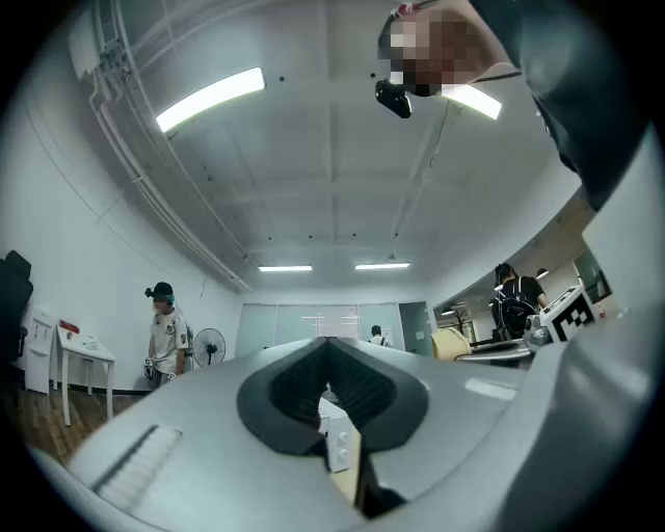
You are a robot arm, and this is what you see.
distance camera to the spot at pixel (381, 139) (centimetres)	213
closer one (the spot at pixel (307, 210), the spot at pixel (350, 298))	spot at pixel (307, 210)
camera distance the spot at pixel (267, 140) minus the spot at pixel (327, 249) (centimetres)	-241
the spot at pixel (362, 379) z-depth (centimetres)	7
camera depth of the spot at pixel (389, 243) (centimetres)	433
